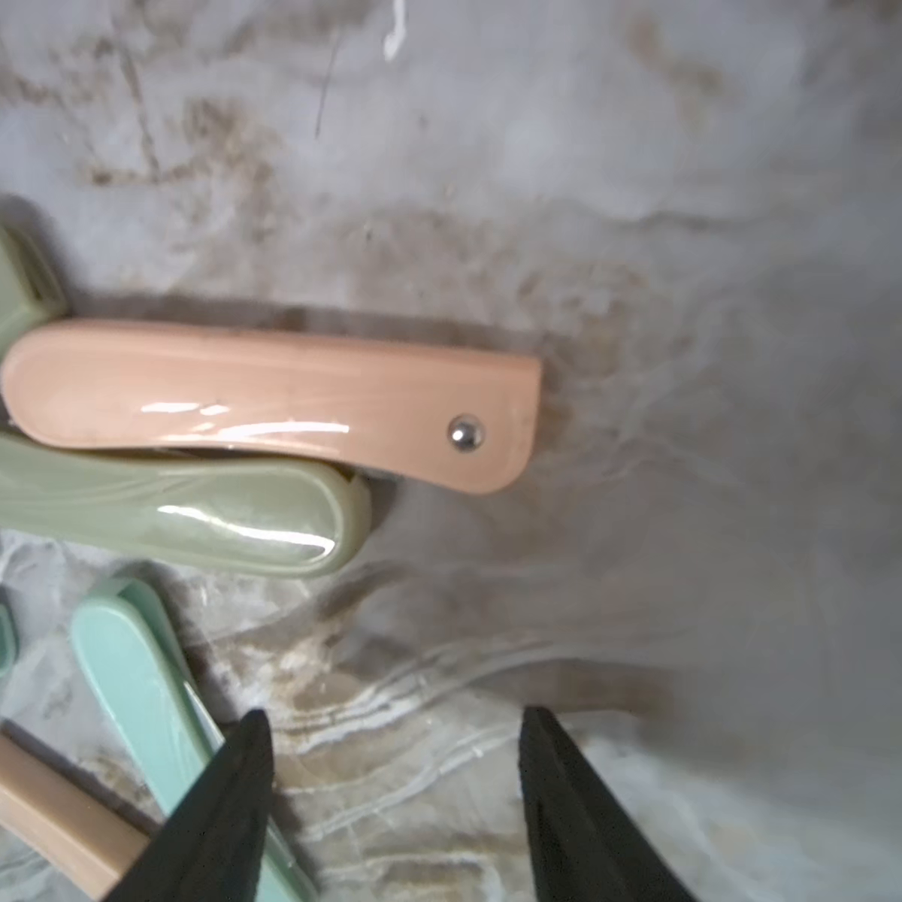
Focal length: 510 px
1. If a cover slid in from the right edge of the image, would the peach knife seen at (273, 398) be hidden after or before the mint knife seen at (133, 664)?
before
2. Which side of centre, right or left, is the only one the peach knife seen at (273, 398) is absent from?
right
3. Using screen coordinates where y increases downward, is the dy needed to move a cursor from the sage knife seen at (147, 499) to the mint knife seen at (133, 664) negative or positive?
positive
